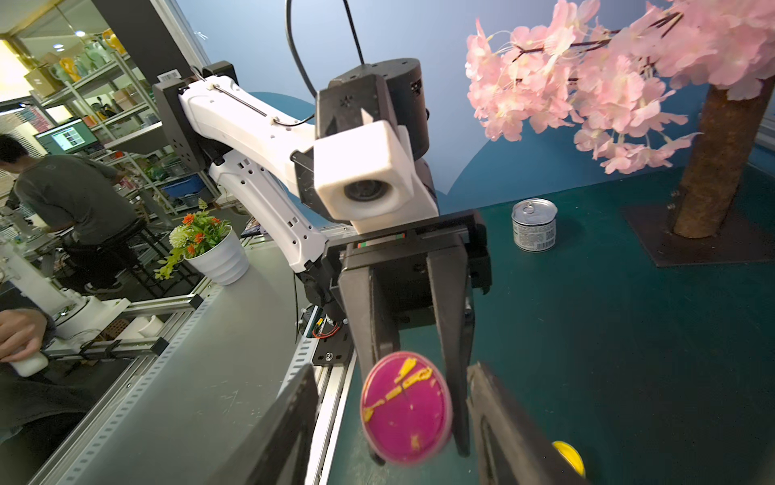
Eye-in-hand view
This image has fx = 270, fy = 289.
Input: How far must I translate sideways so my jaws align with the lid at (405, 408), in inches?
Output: right 0.2 inches
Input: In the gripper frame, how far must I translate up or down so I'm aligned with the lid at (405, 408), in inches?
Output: down 0.3 inches
